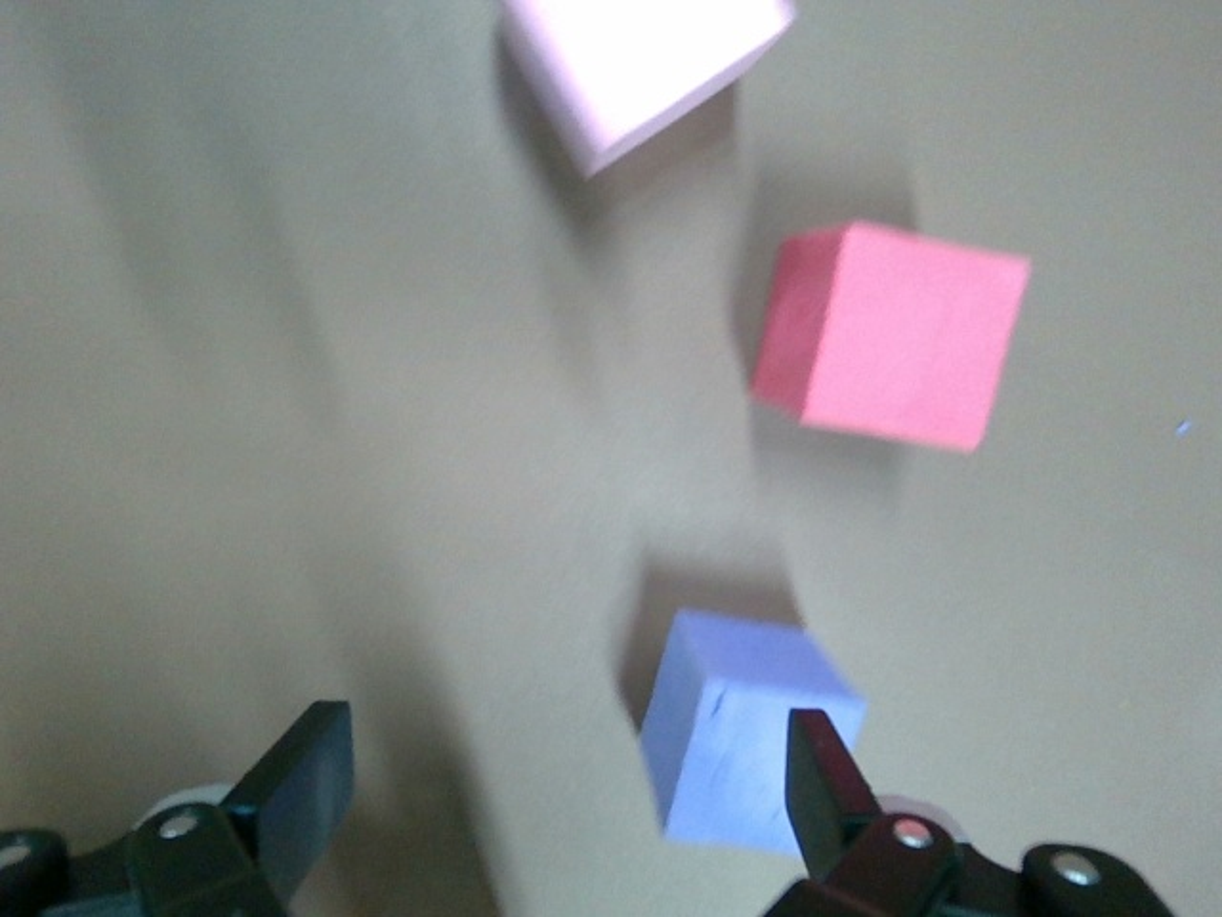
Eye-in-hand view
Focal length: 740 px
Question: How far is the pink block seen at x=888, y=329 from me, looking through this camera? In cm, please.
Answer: Approx. 22.1 cm.

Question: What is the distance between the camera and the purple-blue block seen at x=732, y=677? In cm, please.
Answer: Approx. 25.4 cm.

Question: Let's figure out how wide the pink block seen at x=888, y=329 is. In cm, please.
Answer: Approx. 7.8 cm.

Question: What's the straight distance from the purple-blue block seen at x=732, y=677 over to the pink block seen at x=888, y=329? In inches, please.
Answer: Approx. 4.9 in.

